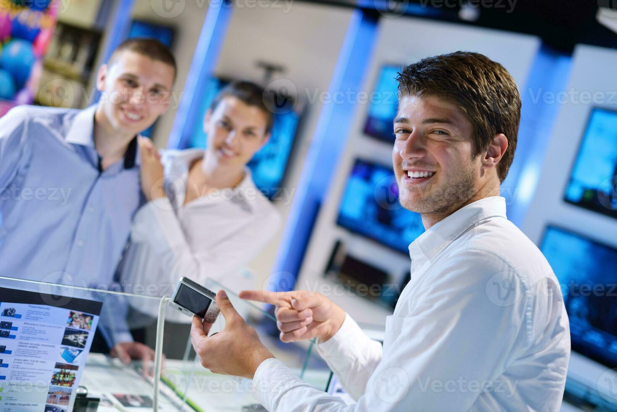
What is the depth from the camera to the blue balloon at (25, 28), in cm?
406.6
